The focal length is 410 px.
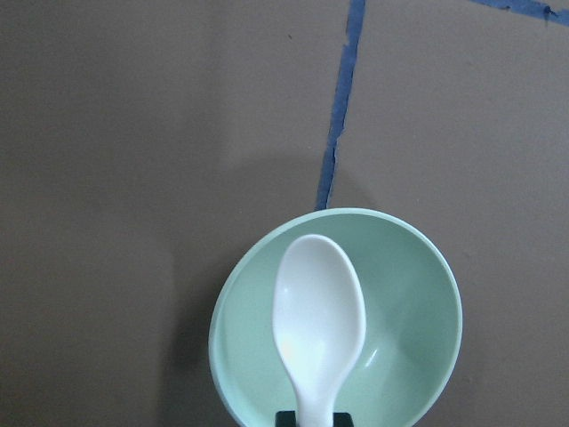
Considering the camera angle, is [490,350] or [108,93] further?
[490,350]

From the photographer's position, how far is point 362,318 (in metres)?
0.16

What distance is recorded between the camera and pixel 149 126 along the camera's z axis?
23.9 cm

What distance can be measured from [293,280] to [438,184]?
0.503 ft

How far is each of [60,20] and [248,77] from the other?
10.5 cm

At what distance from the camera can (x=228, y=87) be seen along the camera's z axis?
243 millimetres

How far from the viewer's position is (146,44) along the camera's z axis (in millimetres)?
232

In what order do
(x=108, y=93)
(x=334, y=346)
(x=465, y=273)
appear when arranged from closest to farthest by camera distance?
(x=334, y=346) → (x=108, y=93) → (x=465, y=273)

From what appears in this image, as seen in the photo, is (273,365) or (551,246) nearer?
(273,365)

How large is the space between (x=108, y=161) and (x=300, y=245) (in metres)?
0.13

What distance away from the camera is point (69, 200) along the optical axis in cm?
23.7

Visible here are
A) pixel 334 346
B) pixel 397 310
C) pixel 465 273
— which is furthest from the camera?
pixel 465 273

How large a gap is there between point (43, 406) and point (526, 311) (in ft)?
1.08

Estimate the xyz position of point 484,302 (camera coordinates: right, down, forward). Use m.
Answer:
(0.140, 0.061, 0.291)

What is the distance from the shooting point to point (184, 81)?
9.39 inches

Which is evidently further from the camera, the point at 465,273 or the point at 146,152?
the point at 465,273

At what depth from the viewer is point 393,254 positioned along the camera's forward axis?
239 millimetres

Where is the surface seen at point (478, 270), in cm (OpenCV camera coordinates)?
(13.5, 3.8, 28.7)

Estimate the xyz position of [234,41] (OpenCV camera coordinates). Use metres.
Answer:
(-0.029, -0.101, 0.240)

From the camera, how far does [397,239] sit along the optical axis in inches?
8.89

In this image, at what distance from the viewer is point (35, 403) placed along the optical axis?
248mm

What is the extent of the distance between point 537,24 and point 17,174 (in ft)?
1.09

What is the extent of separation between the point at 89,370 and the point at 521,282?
0.29 m
